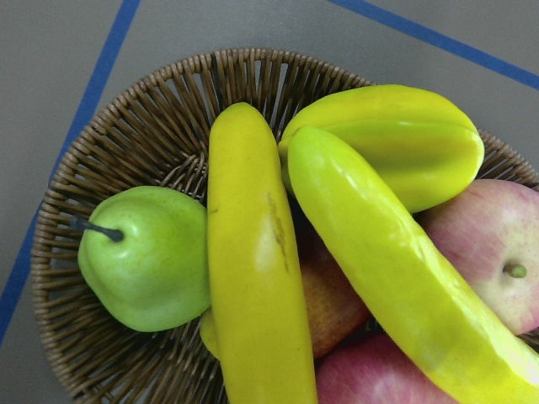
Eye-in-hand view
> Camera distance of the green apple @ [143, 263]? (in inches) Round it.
6 in
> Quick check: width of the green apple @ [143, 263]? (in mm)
65 mm
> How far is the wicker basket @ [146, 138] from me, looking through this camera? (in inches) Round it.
9 in
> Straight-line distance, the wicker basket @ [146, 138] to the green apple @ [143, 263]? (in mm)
94 mm
